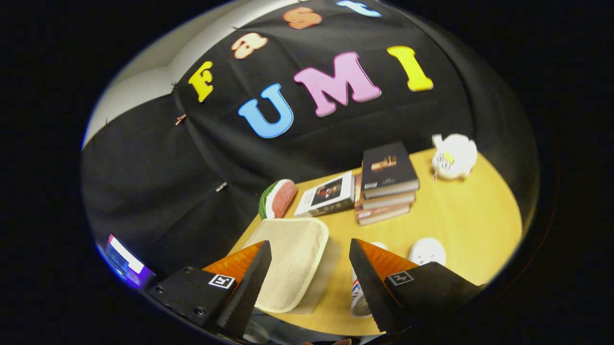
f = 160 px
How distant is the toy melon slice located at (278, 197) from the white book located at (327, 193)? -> 24.6 cm
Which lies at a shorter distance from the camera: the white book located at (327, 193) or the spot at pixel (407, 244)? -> The spot at pixel (407, 244)
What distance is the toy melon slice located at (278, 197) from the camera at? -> 72.7 cm
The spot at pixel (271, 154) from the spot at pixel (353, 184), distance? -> 63.7 cm
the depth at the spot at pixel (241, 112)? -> 89.0 cm
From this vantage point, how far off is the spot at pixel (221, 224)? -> 104.2 cm
